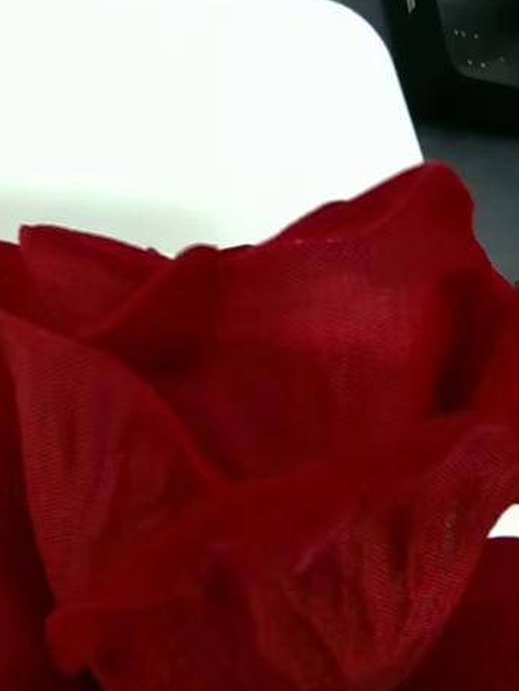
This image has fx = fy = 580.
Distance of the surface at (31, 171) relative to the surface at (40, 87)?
About 5.3cm apart.

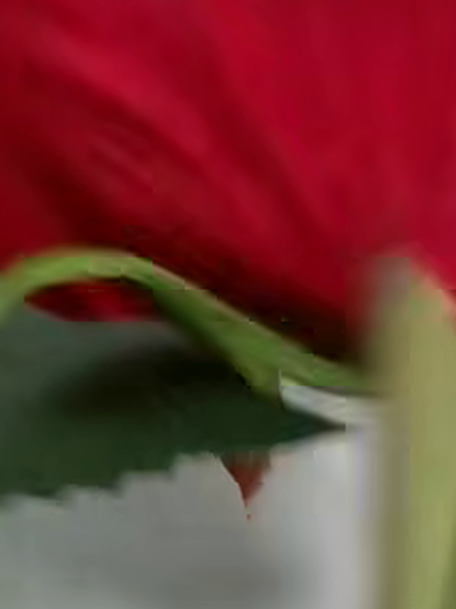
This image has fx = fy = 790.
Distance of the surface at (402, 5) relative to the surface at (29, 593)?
About 9.3cm apart.

